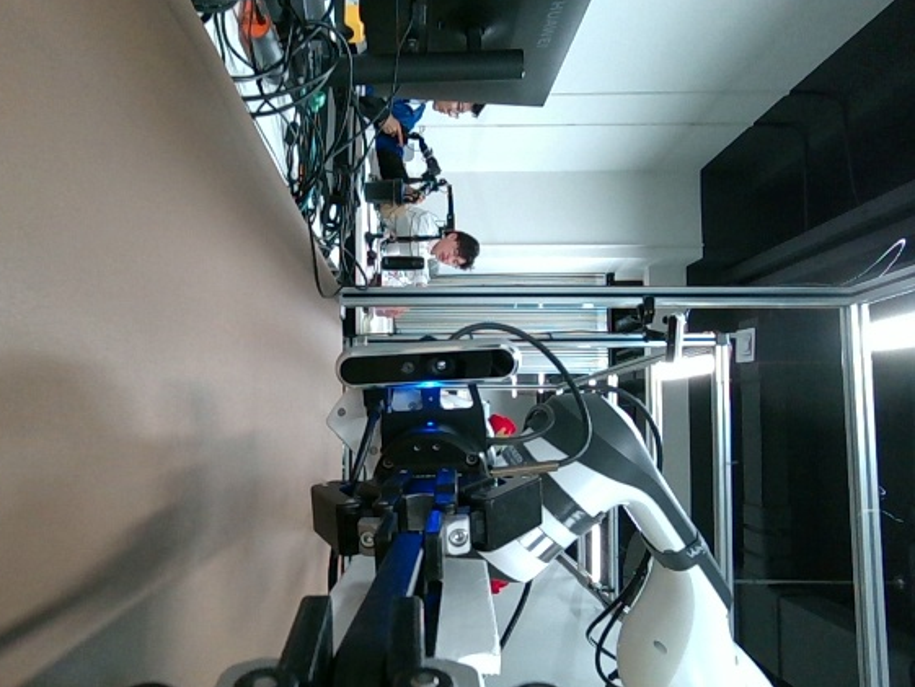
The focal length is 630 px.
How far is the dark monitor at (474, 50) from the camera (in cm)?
94.7
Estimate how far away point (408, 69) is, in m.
0.90
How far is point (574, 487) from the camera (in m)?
0.54
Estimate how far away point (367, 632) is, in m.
0.15
